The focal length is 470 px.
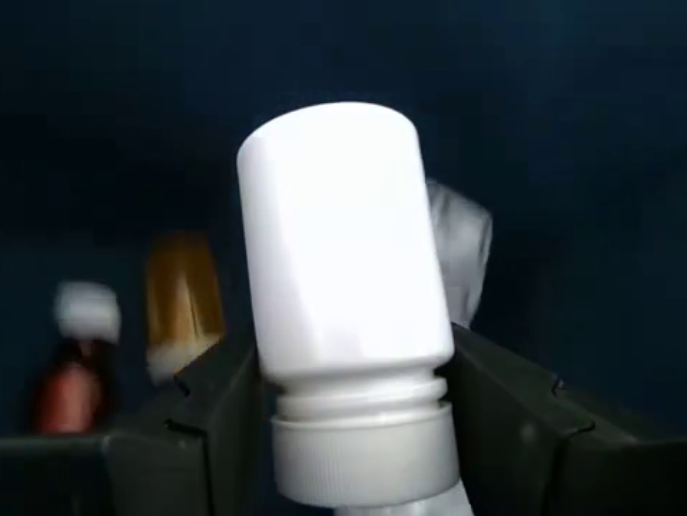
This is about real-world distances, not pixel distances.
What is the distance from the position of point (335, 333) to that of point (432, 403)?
23mm

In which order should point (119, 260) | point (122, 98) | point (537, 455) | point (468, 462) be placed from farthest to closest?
point (119, 260) → point (122, 98) → point (468, 462) → point (537, 455)

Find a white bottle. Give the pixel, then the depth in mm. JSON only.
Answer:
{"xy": [341, 244], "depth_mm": 85}

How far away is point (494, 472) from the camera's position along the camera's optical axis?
7.8 centimetres

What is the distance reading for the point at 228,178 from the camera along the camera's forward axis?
24.0 cm

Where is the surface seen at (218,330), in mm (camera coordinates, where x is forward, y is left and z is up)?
(266, 74, -43)

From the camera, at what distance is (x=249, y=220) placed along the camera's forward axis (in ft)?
0.307

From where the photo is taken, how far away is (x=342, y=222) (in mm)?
86

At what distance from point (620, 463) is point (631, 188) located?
24.1 centimetres

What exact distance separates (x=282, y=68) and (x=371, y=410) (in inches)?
5.90

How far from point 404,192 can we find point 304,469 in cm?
5.5

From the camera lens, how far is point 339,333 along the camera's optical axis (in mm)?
81

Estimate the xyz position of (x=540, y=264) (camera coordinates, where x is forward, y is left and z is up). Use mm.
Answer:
(292, -118, -4)

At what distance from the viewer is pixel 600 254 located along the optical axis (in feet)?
0.883

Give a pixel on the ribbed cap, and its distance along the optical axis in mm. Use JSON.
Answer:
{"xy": [359, 447], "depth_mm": 79}

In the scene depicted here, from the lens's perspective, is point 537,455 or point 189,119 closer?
point 537,455

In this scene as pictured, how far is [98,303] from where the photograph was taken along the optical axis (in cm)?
25.6

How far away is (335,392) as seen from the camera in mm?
82

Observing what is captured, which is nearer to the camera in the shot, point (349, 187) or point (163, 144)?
point (349, 187)
